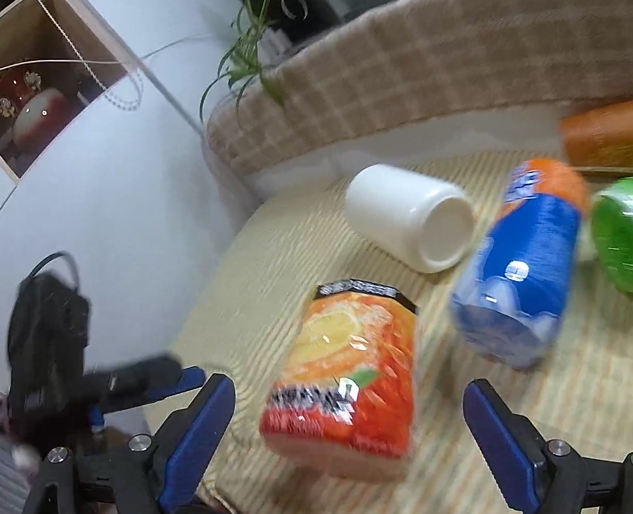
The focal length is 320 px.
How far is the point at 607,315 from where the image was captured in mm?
141

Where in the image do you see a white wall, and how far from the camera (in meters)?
(107,160), 0.479 meters

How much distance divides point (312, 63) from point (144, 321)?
497mm

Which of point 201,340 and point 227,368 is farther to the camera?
point 201,340

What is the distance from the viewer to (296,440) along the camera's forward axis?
0.135 metres

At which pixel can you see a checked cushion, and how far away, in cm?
(449, 60), 25.7 cm

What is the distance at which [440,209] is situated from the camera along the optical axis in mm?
219

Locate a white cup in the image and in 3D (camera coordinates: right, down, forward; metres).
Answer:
(412, 223), at (0.067, -0.024, 0.222)

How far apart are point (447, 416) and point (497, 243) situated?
0.365 ft

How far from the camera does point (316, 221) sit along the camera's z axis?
0.439 meters

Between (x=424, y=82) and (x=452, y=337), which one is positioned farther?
(x=424, y=82)

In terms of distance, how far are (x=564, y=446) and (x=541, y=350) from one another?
10.1 centimetres

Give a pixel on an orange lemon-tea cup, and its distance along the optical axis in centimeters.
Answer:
[344, 376], 14.4 centimeters

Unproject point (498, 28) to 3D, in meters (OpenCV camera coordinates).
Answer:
(0.153, -0.211, 0.201)

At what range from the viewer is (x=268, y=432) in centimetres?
14.1

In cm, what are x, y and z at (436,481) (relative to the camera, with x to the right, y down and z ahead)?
(6.8, 13.2, 14.8)

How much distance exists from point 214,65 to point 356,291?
64.9 cm

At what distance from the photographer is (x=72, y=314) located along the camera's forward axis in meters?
0.192

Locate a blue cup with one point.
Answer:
[522, 270]

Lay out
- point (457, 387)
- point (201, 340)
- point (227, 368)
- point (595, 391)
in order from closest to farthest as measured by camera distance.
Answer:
1. point (595, 391)
2. point (457, 387)
3. point (227, 368)
4. point (201, 340)

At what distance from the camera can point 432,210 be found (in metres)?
0.216

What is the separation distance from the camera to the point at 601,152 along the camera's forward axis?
0.180 metres
